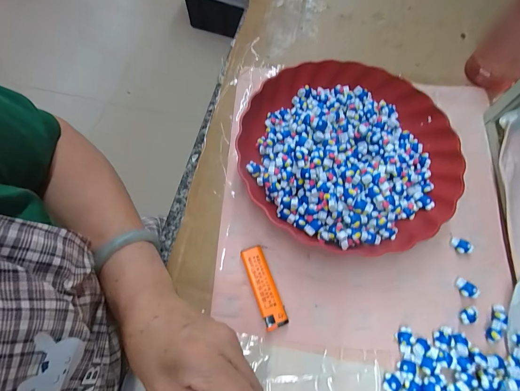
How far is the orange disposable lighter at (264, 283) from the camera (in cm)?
29.2
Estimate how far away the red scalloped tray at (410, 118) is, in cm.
34.0
